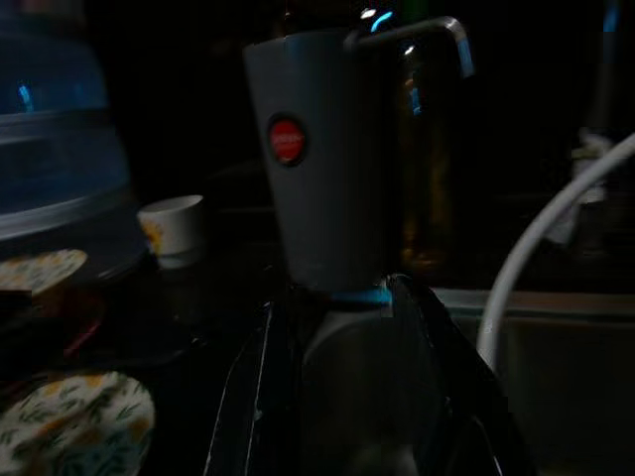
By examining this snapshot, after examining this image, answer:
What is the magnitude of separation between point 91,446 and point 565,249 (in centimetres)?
43.2

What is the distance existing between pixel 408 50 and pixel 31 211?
438 mm

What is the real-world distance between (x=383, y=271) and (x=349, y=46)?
222 mm

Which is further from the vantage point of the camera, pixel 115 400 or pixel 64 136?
pixel 64 136

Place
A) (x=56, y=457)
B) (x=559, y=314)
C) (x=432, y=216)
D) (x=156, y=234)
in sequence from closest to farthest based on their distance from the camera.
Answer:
(x=56, y=457) < (x=559, y=314) < (x=432, y=216) < (x=156, y=234)

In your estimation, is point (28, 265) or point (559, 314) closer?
point (559, 314)

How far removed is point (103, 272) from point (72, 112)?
0.20m

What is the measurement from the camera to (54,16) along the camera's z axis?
0.48 m

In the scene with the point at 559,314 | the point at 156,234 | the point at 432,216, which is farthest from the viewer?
the point at 156,234

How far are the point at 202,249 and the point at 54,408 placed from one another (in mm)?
283

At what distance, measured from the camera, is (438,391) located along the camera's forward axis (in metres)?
0.07

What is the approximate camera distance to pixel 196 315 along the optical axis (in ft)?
1.37

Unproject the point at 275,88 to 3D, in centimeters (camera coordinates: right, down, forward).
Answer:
(-3.3, -12.2, 34.6)

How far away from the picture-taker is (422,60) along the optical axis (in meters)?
0.37

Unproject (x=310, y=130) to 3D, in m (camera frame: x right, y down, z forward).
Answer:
(-0.003, -0.087, 0.350)

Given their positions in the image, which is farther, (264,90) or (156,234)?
(156,234)

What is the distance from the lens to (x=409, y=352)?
0.273 feet

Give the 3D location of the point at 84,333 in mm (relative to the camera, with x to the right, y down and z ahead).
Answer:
(-220, 101, 381)

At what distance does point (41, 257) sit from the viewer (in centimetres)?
46.3

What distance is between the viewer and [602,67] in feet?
1.15

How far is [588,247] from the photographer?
370 mm

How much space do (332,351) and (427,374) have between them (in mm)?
329

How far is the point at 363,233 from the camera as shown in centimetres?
39.3
